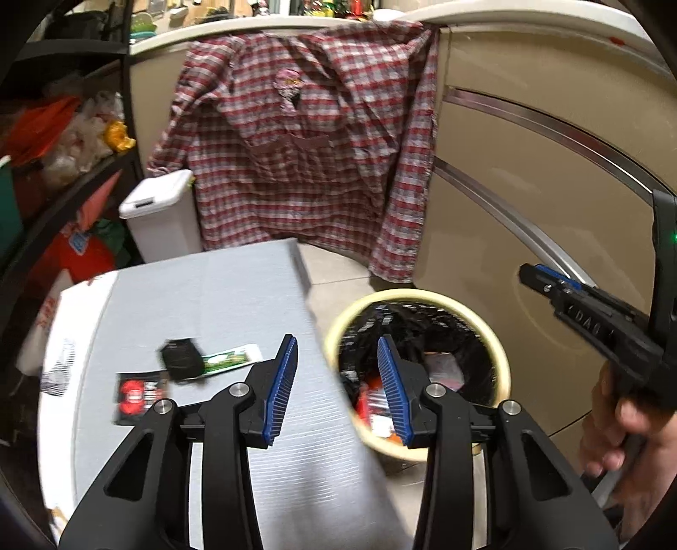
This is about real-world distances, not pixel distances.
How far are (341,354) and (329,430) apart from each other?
122 millimetres

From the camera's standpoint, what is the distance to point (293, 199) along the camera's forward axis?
0.876m

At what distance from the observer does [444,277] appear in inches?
22.56

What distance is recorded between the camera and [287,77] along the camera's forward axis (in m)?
0.578

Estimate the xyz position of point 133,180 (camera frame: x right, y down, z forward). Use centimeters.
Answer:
(-69.5, -32.1, 63.3)

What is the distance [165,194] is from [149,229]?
11.1 centimetres

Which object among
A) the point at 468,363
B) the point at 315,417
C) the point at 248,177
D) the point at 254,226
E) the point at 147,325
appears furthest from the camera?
the point at 254,226

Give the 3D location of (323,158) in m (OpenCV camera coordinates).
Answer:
(-0.047, -0.340, 0.705)

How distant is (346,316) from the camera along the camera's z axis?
0.377m

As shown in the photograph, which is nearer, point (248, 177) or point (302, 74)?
point (302, 74)

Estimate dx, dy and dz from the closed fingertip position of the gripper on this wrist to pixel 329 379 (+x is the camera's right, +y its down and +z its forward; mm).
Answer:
(-11, 81, 146)

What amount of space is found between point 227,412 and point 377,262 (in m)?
0.709

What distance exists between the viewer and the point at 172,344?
0.248 meters

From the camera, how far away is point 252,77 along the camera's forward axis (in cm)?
58.3

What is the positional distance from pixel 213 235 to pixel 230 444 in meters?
0.894

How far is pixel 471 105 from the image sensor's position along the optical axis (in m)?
0.370

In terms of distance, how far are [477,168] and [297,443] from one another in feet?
1.673

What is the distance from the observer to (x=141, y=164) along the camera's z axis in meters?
0.625

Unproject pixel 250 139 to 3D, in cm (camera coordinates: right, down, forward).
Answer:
(-27.4, -41.9, 69.2)

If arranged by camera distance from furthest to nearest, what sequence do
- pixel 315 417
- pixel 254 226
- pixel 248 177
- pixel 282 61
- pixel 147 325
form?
pixel 254 226
pixel 248 177
pixel 282 61
pixel 147 325
pixel 315 417

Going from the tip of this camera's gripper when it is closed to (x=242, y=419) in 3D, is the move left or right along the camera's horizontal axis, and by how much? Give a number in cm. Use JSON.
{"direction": "left", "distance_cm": 2.8}

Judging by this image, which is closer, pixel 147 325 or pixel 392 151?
pixel 147 325

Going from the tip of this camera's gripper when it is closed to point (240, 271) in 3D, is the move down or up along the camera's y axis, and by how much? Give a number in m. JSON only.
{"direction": "up", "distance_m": 0.042}

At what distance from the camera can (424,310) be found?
16.60 inches

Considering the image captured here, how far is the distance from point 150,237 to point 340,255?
64.6 cm

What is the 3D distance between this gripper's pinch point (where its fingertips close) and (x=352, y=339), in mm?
224

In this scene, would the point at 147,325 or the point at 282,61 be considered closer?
the point at 147,325
